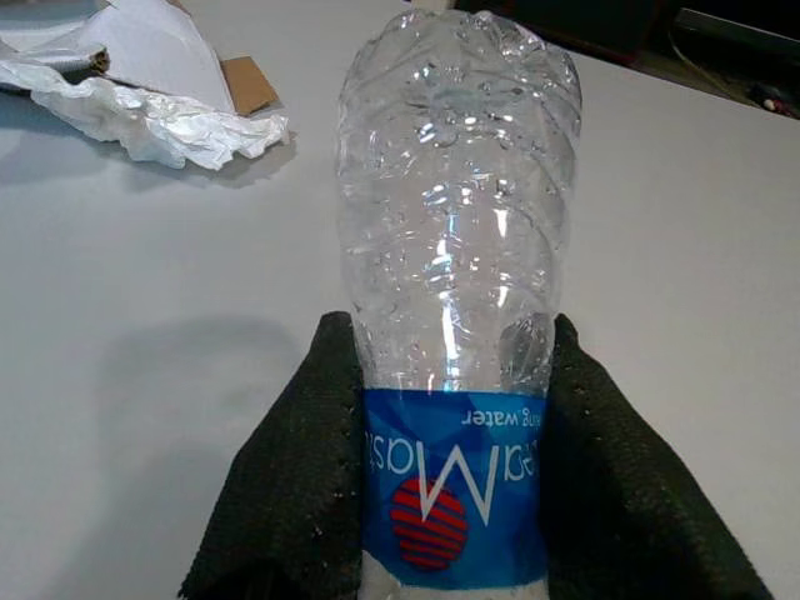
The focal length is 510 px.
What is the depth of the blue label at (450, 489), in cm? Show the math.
Actual span: about 2.3 cm
Edges: (365, 488), (537, 491)
Span in the image = sqrt((537 - 365)^2 + (491 - 488)^2) = 172 px
Depth = focal length * actual span / span in the image = 510 * 2.3 / 172 = 6.8 cm
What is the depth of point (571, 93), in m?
0.10
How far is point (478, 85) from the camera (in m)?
0.09
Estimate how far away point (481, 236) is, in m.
0.08
